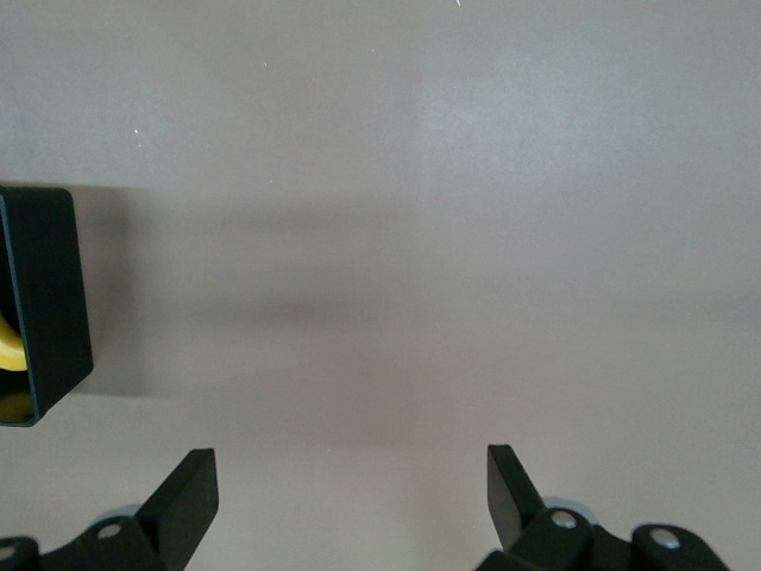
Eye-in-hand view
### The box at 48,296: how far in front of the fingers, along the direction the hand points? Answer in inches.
Roughly 12.0 inches ahead of the tips.

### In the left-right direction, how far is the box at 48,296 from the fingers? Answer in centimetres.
About 32.6 centimetres left.

